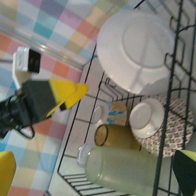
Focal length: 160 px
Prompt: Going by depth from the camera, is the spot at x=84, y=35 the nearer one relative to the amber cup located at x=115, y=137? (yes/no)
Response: No

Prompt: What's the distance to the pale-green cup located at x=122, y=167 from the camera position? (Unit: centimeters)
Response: 25.0 cm

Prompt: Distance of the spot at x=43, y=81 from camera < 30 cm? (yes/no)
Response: Yes

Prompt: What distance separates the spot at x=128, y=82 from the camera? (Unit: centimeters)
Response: 30.9 cm

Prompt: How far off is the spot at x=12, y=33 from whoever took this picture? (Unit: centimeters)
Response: 83.7 cm

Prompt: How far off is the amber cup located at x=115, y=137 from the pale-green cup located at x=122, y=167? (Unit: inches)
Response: 3.2 in

